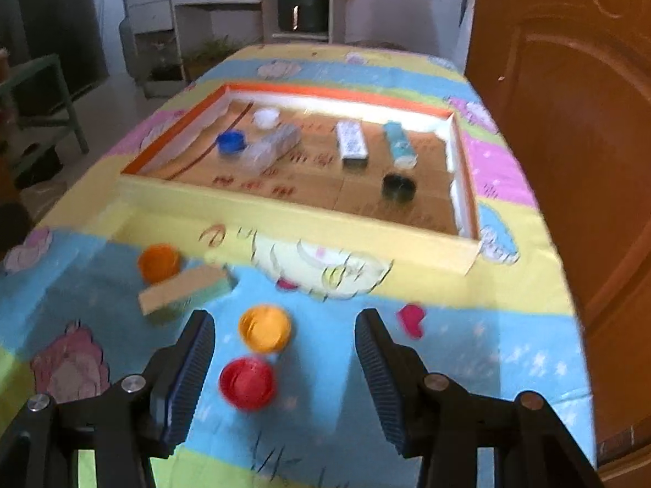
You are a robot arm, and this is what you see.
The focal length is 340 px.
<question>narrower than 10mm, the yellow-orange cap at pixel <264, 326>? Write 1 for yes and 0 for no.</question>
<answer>0</answer>
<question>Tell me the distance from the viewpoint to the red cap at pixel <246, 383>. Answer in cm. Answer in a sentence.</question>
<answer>The red cap at pixel <246, 383> has a depth from the camera of 17.2cm.</answer>
